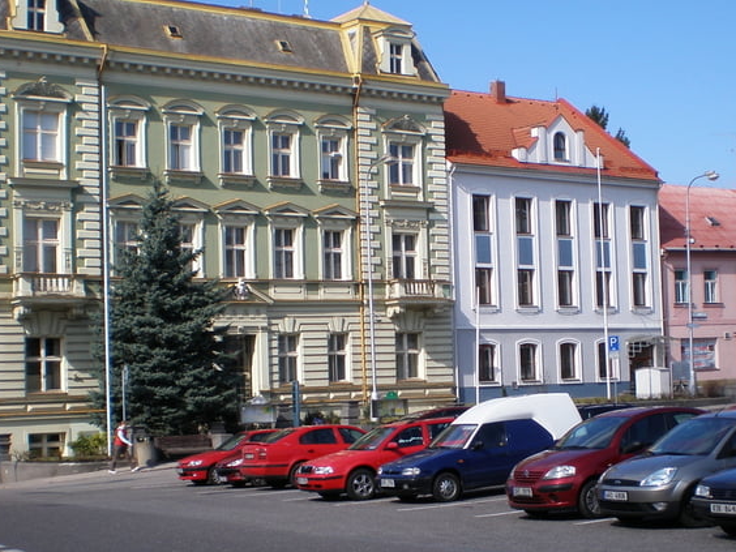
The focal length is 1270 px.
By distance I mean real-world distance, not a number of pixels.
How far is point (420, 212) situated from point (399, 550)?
126 ft

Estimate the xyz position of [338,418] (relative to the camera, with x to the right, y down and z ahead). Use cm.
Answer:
(-109, 528, 4705)

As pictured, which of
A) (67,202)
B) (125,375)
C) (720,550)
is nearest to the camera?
(720,550)

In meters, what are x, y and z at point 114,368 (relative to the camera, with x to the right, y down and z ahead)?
(-8.74, 3.20, 43.91)

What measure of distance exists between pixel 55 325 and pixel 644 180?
2877 centimetres

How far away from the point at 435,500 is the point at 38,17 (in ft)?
97.2

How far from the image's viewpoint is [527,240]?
56.2 meters

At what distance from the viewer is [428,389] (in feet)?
171

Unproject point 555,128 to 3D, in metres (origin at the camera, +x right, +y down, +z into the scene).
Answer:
(8.52, -6.70, 57.77)

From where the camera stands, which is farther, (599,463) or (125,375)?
(125,375)

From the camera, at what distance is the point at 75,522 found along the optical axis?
21.6 meters

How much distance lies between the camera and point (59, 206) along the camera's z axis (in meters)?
46.2

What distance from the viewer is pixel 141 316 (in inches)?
1708

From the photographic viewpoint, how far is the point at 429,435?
2671 cm

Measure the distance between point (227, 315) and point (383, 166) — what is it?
9348mm

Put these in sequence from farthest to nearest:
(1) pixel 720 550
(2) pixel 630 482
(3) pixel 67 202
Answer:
(3) pixel 67 202, (2) pixel 630 482, (1) pixel 720 550

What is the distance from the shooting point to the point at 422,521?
19719 millimetres

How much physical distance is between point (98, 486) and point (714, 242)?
36754 mm

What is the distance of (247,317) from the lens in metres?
49.3

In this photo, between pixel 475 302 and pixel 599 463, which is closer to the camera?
pixel 599 463

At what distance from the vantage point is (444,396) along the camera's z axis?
52.4 m

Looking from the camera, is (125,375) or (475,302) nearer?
(125,375)

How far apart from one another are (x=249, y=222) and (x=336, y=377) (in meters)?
7.13
